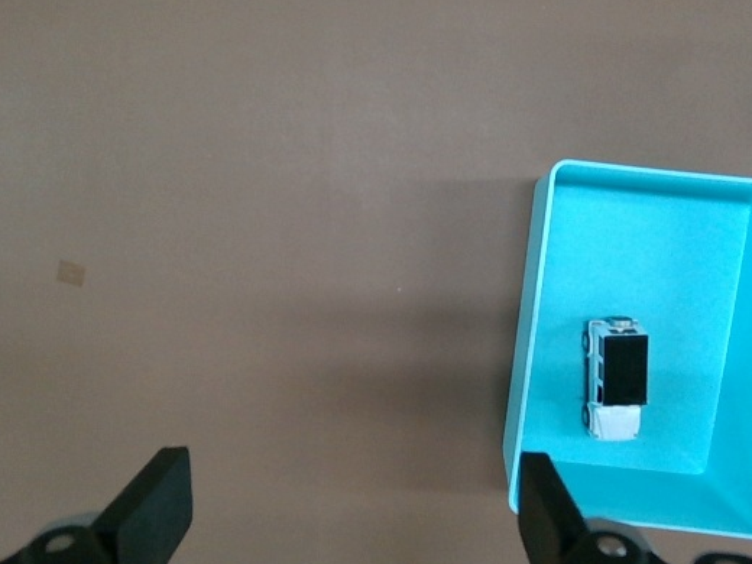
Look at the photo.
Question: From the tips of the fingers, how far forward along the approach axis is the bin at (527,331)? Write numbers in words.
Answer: thirty-five centimetres

